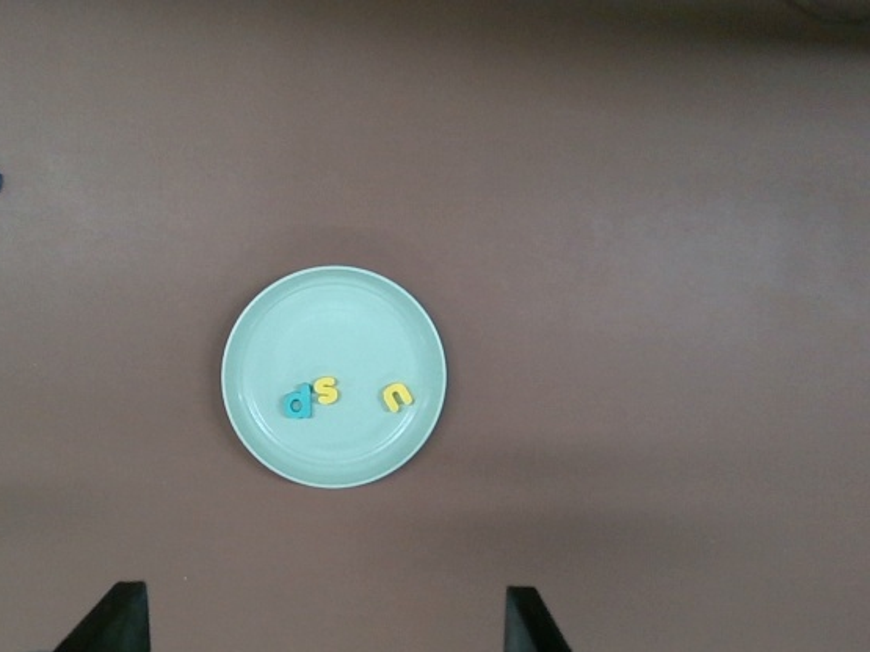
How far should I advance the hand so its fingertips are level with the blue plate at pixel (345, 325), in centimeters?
Roughly 39.9 cm
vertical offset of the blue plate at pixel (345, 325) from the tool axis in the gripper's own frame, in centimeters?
Up: 6.3 cm
